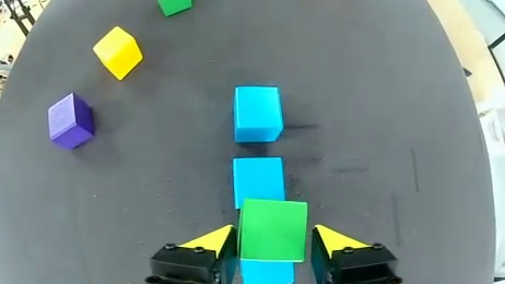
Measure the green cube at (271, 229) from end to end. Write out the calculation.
Physical size ≈ 3.0 cm
Endpoints: (240, 228), (307, 232)
Apparent size = √((307 − 240)² + (232 − 228)²) = 67 px
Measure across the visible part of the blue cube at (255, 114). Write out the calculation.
Physical size ≈ 3.0 cm
Endpoints: (234, 114), (281, 114)
Apparent size = 281 − 234 = 47 px
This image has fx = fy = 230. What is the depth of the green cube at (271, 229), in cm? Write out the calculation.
Depth = focal length × physical size / apparent size = 230 × 3.0 / 67 = 10.3 cm
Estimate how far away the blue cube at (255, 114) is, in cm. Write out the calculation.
Depth = focal length × physical size / apparent size = 230 × 3.0 / 47 = 14.7 cm
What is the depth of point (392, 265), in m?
0.066
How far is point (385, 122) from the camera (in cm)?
20.3
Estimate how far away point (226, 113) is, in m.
0.173
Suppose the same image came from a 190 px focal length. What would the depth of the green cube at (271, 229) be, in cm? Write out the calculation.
Depth = focal length × physical size / apparent size = 190 × 3.0 / 67 = 8.5 cm
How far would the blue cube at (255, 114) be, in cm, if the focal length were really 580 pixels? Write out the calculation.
Depth = focal length × physical size / apparent size = 580 × 3.0 / 47 = 37.0 cm
